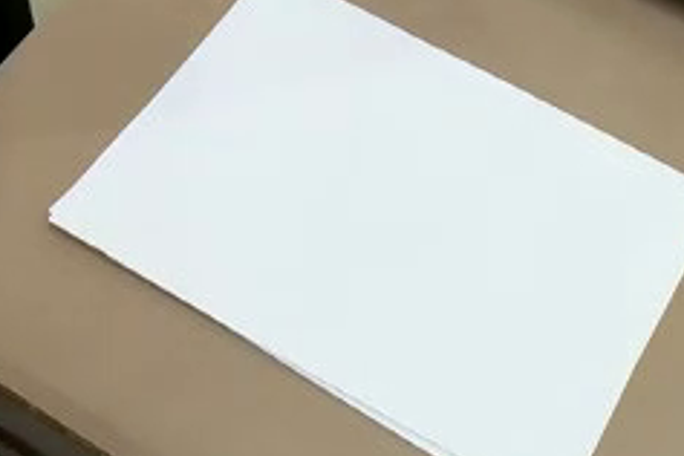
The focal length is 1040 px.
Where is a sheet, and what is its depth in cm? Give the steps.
Pixel: (431, 240)
Edges: (148, 106), (635, 358)
Span in pixels = √((635 - 148)² + (358 - 106)²) = 548 px
Physical span ≈ 29.3 cm
Depth = focal length × physical span / span in pixels = 1040 × 29.3 / 548 = 55.6 cm
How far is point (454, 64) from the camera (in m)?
0.585
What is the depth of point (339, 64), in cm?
57.7
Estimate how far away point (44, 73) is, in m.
0.556
